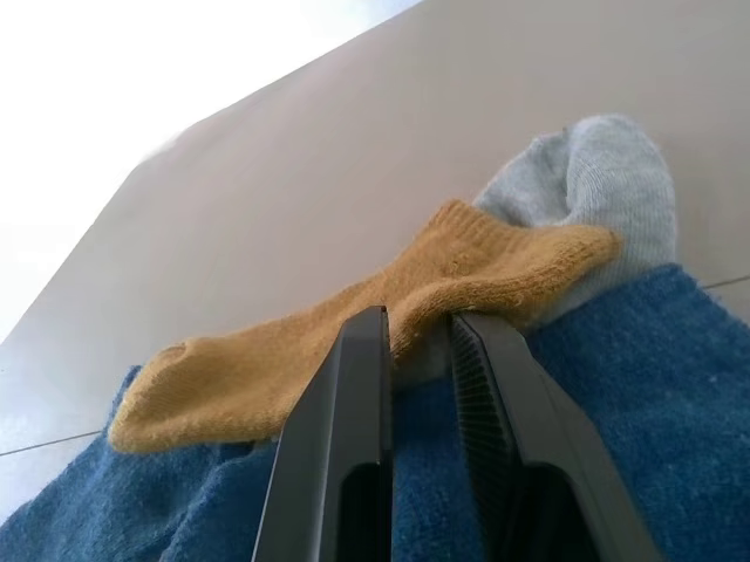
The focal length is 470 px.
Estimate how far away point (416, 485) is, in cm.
9.1
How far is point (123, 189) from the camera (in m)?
0.639
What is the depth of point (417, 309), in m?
0.099
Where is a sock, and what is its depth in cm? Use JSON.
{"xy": [232, 386], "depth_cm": 14.1}
